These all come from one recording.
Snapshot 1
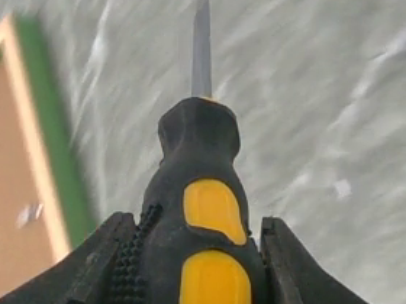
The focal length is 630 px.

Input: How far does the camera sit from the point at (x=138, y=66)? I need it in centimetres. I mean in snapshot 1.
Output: approx. 35.8 cm
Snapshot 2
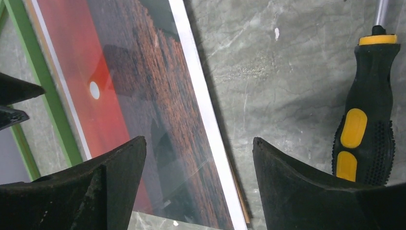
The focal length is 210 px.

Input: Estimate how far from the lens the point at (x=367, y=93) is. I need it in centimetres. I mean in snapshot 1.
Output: approx. 26.3 cm
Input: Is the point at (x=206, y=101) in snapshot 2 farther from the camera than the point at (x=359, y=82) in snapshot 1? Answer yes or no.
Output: no
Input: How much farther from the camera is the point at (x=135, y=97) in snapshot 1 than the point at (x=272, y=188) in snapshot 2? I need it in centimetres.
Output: 25.4 cm
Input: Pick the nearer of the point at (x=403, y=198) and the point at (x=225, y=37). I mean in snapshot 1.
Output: the point at (x=403, y=198)
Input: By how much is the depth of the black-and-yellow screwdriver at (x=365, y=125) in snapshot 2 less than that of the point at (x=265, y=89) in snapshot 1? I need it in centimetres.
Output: 18.1 cm
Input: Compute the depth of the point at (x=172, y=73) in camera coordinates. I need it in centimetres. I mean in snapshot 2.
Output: approx. 21.9 cm
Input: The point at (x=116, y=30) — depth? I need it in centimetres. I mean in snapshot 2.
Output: approx. 25.4 cm
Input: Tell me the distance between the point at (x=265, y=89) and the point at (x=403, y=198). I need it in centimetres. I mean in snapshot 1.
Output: approx. 8.6 cm
